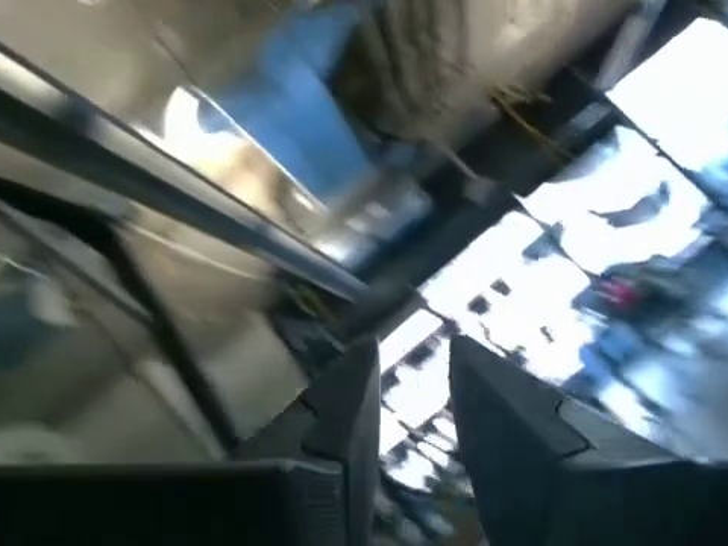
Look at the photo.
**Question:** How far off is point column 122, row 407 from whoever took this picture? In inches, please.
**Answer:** 125.9

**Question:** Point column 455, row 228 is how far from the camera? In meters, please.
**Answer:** 4.215

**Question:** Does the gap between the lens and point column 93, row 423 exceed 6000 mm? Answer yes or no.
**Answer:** No

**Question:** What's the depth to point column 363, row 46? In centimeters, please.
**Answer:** 262.3

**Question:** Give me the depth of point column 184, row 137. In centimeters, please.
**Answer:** 240.3

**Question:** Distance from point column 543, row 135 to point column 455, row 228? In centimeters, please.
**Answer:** 105.5

